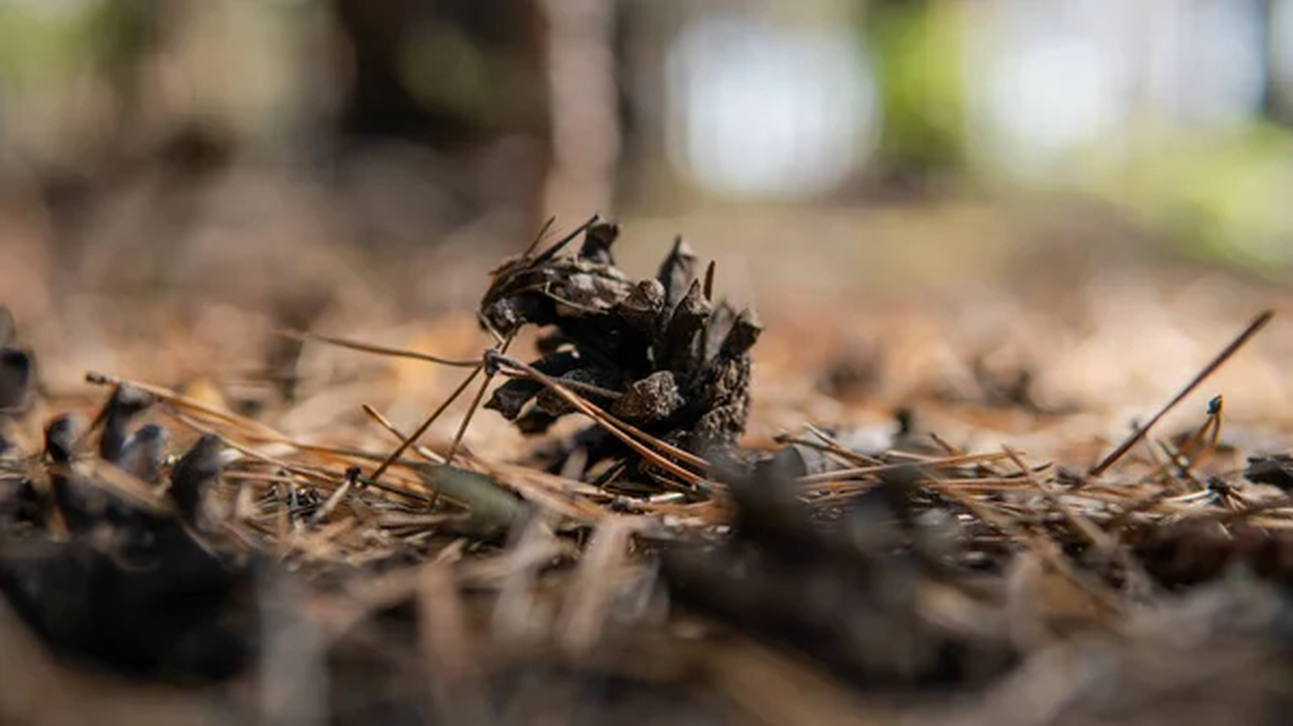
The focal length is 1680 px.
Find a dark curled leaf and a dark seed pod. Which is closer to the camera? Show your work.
Dark curled leaf: pixel (477, 498), depth ≈ 22.6 cm
Dark seed pod: pixel (626, 350), depth ≈ 26.2 cm
Depths: 22.6 < 26.2
Answer: dark curled leaf
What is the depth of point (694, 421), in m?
0.26
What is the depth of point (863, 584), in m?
0.19
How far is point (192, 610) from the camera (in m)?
0.20
